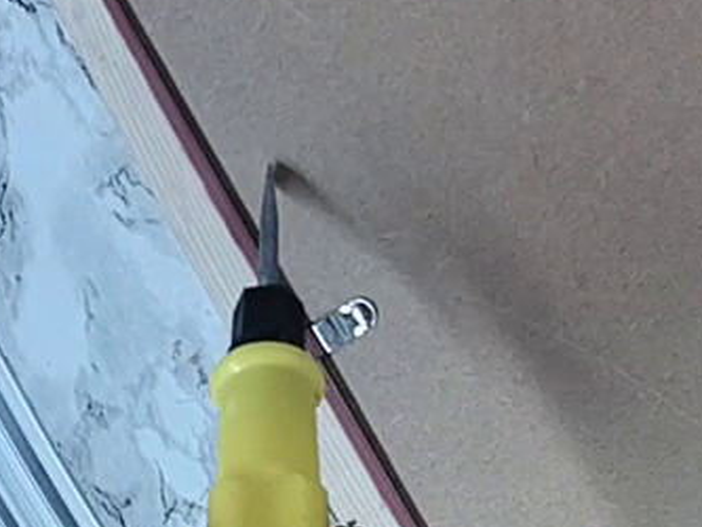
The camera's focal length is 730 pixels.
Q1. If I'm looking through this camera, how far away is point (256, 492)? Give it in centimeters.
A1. About 9.0 cm

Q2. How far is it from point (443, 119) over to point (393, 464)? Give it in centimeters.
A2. About 8.4 cm

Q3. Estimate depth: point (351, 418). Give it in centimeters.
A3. About 17.8 cm

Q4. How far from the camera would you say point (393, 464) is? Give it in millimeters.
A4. About 177 mm

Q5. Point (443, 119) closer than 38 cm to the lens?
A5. Yes

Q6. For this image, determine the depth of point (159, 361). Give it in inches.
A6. About 8.1 in

